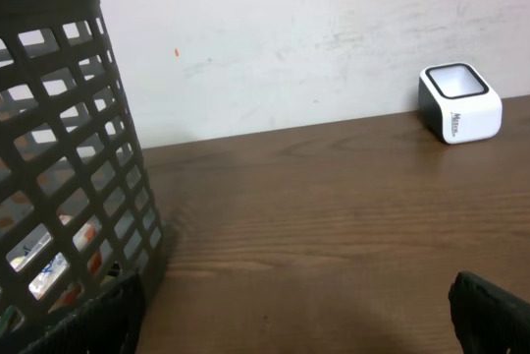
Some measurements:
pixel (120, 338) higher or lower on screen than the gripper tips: lower
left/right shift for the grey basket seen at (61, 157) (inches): 5 left
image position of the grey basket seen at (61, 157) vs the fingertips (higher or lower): higher
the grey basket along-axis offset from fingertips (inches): 4
